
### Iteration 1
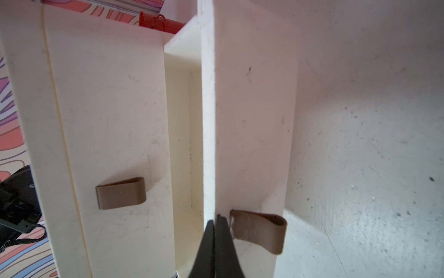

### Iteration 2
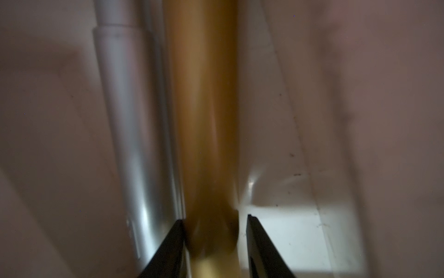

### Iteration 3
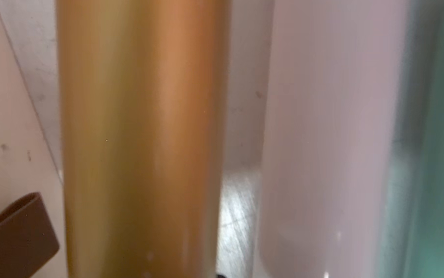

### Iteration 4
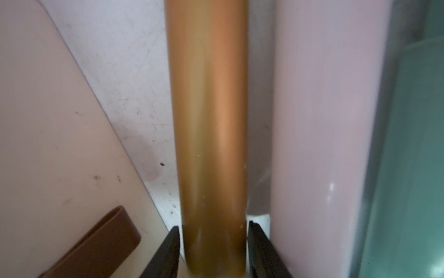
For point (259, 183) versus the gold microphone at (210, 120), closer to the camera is the gold microphone at (210, 120).
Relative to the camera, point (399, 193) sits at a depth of 6.9 cm.
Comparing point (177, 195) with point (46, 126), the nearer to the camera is point (46, 126).
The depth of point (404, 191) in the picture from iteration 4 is 6.7 cm.
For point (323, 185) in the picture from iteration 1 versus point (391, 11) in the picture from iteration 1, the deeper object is point (323, 185) in the picture from iteration 1.
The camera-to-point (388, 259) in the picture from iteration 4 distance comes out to 7.6 cm.
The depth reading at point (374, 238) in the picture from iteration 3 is 11.1 cm.
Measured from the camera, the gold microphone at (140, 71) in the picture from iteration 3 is 5.6 cm away.
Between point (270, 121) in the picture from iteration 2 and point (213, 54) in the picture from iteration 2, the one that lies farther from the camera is point (270, 121) in the picture from iteration 2.
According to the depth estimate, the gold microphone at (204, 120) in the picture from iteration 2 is 7.2 cm from the camera.
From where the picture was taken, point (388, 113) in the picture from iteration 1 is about 13.2 cm away.
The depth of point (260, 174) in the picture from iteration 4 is 9.7 cm.
